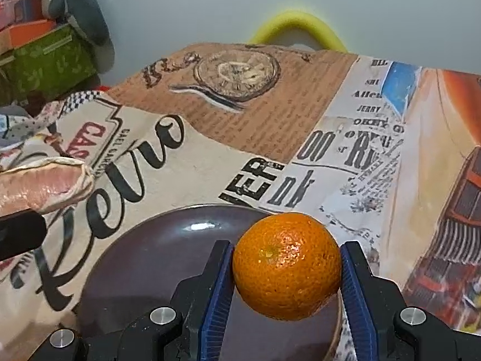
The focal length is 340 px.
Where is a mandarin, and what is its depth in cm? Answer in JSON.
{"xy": [286, 266], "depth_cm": 9.9}
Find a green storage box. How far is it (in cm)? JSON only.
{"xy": [37, 63], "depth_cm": 109.9}
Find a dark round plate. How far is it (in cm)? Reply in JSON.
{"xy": [162, 262], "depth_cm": 26.2}
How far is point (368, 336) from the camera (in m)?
0.073
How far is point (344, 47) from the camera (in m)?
1.202
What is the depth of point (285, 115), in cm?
44.2
